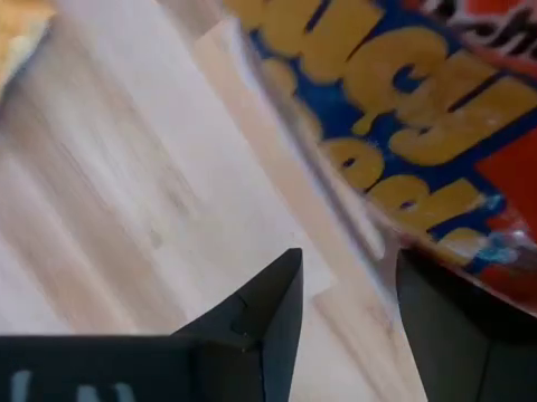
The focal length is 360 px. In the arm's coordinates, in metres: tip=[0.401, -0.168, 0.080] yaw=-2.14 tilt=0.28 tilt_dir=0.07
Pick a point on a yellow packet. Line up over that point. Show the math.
Yellow packet: pixel (0, 26)
Going straight down, the gripper lands at: (363, 216)
Error right in the picture: about -0.176 m
Error up in the picture: about 0.095 m
Picture right, in the arm's axes = (cos(yaw), sin(yaw)) = (cos(-2.14), sin(-2.14)) = (-0.539, -0.842)
Picture up, in the arm's axes = (-sin(yaw), cos(yaw)) = (0.842, -0.539)
Move = error right * picture right + error up * picture up = -0.176 * (-0.539, -0.842) + 0.095 * (0.842, -0.539) = (0.175, 0.097) m
New position = tip + move = (0.401, -0.168) + (0.175, 0.097) = (0.576, -0.071) m
Length of the move = sqrt(0.175^2 + 0.097^2) = 0.200 m
Lined up before the move (within 0.02 m)? 0.200 >= 0.02, so no
